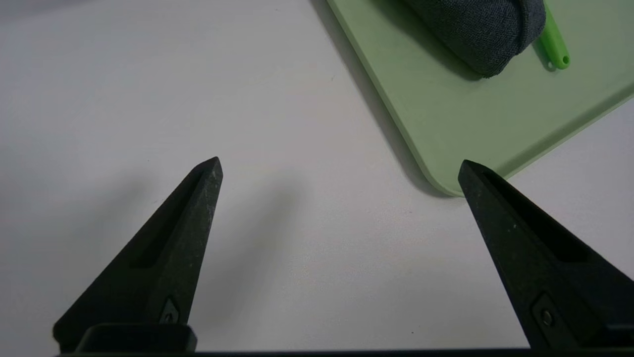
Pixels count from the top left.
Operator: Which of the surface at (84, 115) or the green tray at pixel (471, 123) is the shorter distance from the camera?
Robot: The surface at (84, 115).
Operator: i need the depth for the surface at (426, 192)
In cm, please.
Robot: 22.1 cm.
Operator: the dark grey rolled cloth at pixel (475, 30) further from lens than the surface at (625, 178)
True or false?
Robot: False.
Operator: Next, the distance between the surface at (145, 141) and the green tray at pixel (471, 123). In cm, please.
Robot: 22.3 cm.
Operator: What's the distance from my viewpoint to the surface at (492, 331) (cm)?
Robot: 21.4 cm.
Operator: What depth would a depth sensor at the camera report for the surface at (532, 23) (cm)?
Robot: 20.3 cm.
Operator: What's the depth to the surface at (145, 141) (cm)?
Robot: 18.9 cm.
